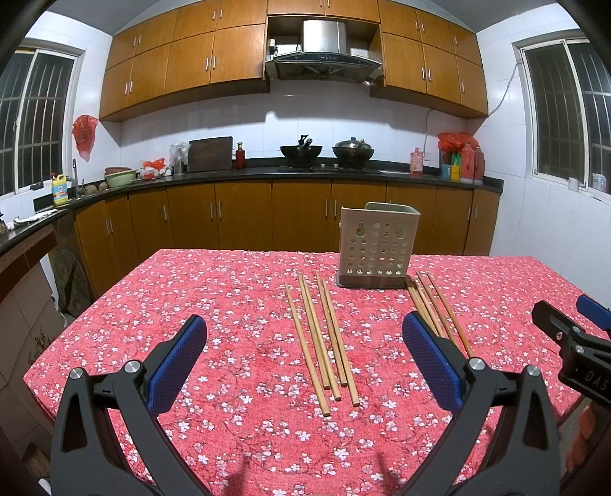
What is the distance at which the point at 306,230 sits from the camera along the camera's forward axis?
1.551 meters

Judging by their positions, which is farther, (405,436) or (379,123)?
(379,123)

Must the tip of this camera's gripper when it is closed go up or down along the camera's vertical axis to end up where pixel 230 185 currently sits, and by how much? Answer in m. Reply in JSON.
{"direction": "up", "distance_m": 0.435}

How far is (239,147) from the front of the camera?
1799 mm

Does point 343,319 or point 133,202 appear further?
point 133,202

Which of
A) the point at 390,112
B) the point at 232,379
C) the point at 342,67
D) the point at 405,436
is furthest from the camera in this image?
the point at 390,112

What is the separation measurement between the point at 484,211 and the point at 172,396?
2.180 metres

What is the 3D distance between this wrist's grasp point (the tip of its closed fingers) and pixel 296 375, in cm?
14.5

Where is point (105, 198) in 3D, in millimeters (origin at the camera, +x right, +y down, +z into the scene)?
(-1337, -333, 1128)

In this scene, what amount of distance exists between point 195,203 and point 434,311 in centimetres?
151.4

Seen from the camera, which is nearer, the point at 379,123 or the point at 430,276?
the point at 430,276

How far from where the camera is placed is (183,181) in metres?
1.394

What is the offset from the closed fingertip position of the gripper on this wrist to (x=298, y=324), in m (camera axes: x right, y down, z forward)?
(-0.008, 0.069, 0.180)

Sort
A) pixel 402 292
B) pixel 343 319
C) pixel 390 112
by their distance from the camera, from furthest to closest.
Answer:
pixel 390 112
pixel 402 292
pixel 343 319

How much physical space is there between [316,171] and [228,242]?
0.754 meters

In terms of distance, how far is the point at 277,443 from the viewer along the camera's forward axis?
15.2cm

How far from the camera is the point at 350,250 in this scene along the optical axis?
0.389 metres

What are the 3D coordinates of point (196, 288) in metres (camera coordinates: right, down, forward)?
(-0.196, 0.074, 0.391)

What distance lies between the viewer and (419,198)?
1.504 metres

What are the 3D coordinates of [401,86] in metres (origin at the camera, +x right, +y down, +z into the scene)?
(0.741, -1.243, 1.388)

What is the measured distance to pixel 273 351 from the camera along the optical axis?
266 millimetres

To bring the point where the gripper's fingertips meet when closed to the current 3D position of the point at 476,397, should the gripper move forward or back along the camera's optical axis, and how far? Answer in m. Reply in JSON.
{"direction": "back", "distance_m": 0.083}

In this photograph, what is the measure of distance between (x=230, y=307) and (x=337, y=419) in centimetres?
23.4

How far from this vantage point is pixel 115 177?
59.95 inches

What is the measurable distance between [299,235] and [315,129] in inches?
38.10

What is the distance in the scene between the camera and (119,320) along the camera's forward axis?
275 millimetres

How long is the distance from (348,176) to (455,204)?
88.4 centimetres
